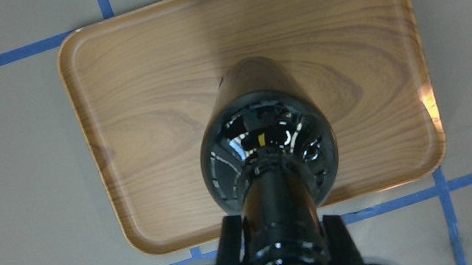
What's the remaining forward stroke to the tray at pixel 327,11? approx. 20.7 cm
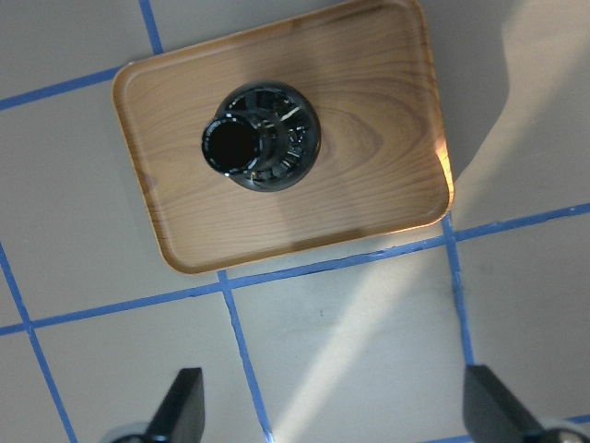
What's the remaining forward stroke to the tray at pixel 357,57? approx. 26.5 cm
